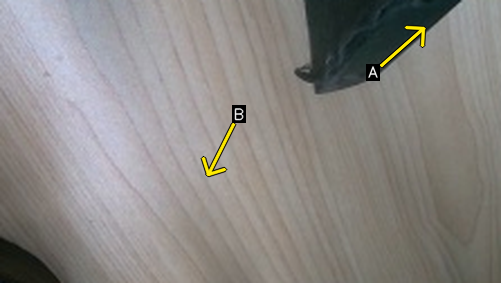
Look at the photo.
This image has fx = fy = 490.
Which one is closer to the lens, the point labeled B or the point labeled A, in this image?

The point labeled A

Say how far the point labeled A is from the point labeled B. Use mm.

137 mm

